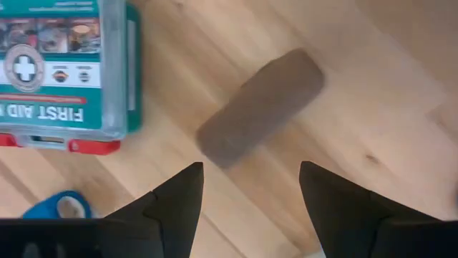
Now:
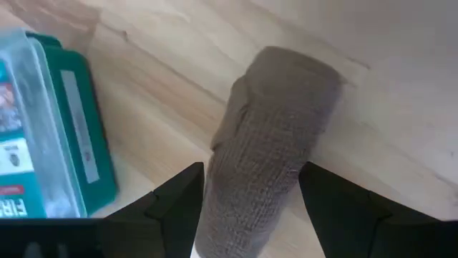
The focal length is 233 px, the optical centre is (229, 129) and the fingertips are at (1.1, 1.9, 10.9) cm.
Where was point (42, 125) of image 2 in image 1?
[112, 56]
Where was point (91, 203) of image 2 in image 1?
[129, 124]
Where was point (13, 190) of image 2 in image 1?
[75, 100]
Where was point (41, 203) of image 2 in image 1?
[101, 114]
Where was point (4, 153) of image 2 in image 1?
[75, 71]
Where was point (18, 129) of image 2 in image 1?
[95, 54]
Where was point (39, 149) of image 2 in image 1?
[107, 73]
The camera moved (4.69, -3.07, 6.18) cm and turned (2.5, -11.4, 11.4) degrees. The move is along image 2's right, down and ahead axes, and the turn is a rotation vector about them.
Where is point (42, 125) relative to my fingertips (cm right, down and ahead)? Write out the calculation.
Same point in image 1: (112, 56)
Lens distortion: small
With the camera's turn undone = (112, 56) rotated by (-2.5, 11.4, -11.4) degrees = (156, 90)
Disparity in x = 156 - 42 = 114 px
Pixels from centre = 156 - 229 = -73 px
Depth = (focal length · move right - pixels from centre · move ahead) / disparity = (233 · 4.69 - (-73) · 6.18) / 114 = (1092.77 - (-451.14)) / 114 = 1543.91 / 114 = 13.5 cm
Right of the camera ≈ -11.0 cm
Down from the camera ≈ -0.2 cm
Offset = (right, down, depth) - fingertips = (-11.0, -0.2, 13.5) - (1.1, 1.9, 10.9) = (-12.1, -2.1, 2.6) cm
Is that point where the fingertips would close? no
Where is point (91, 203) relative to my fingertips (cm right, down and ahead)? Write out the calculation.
Same point in image 1: (129, 124)
Lens distortion: small
With the camera's turn undone = (129, 124) rotated by (-2.5, 11.4, -11.4) degrees = (182, 148)
Disparity in x = 182 - 91 = 91 px
Pixels from centre = 182 - 229 = -47 px
Depth = (focal length · move right - pixels from centre · move ahead) / disparity = (233 · 4.69 - (-47) · 6.18) / 91 = (1092.77 - (-290.46)) / 91 = 1383.23 / 91 = 15.2 cm
Right of the camera = (x - centre x) · depth / focal length = (91 - 229) · 15.2 / 233 = -9.0 cm
Down from the camera = (y - centre y) · depth / focal length = (203 - 129) · 15.2 / 233 = 4.8 cm
Offset = (right, down, depth) - fingertips = (-9.0, 4.8, 15.2) - (1.1, 1.9, 10.9) = (-10.1, 2.9, 4.3) cm
Is that point where the fingertips would close? no
